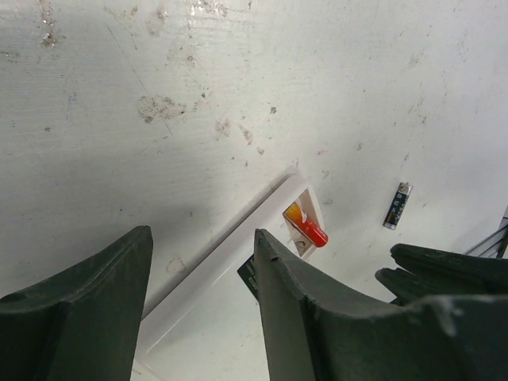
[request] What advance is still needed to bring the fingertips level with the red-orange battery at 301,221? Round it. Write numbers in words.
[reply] Four centimetres
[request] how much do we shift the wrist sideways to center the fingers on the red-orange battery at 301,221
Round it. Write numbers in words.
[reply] Right six centimetres
